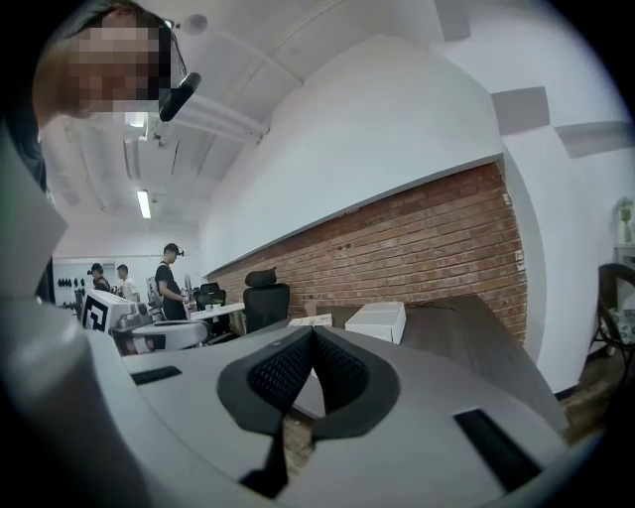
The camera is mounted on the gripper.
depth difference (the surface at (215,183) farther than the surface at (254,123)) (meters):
1.22
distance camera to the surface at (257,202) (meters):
1.63
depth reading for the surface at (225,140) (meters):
1.76
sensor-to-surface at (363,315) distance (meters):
0.63
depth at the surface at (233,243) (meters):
2.09
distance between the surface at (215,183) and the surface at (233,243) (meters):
1.65
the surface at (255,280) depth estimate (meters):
1.30
